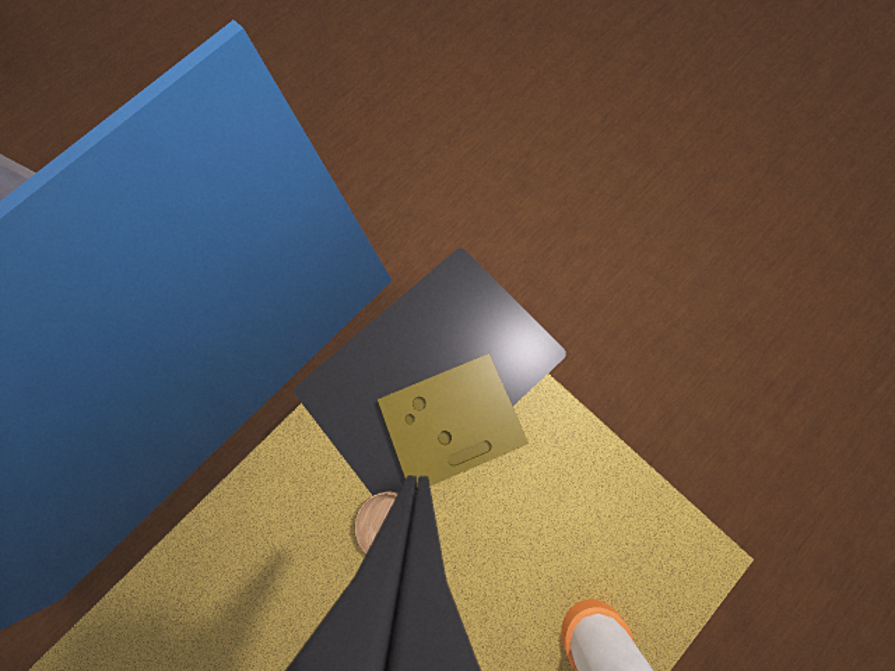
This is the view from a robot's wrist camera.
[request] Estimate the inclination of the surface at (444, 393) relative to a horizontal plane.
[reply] roughly 0°
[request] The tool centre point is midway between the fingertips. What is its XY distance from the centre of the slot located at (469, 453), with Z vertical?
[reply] roughly 5.4 cm
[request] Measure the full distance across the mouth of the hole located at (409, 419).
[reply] roughly 1.5 cm
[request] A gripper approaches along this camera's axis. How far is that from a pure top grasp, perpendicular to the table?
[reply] roughly 11°
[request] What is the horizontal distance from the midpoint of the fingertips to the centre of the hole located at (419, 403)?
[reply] roughly 5.2 cm
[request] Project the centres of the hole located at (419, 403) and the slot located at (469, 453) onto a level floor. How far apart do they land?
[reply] roughly 10.3 cm
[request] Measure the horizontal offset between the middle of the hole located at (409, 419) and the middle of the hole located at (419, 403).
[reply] roughly 2.7 cm
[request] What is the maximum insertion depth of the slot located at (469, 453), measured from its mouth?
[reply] roughly 0.9 cm
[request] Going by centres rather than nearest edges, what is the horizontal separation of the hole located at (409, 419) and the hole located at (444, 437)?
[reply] roughly 5.9 cm
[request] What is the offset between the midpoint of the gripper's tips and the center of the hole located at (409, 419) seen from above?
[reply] roughly 5.9 cm
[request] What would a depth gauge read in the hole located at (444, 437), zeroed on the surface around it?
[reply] roughly 1.3 cm
